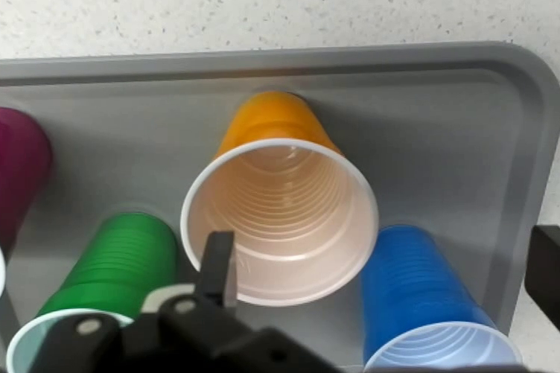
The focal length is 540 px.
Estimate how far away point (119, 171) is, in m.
0.371
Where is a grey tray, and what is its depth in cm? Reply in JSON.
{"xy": [438, 112], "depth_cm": 35.7}
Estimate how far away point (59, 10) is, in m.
0.319
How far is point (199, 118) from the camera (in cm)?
35.3
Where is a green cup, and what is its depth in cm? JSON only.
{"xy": [123, 266], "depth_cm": 32.3}
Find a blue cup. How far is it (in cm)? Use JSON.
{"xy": [428, 326], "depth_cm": 29.1}
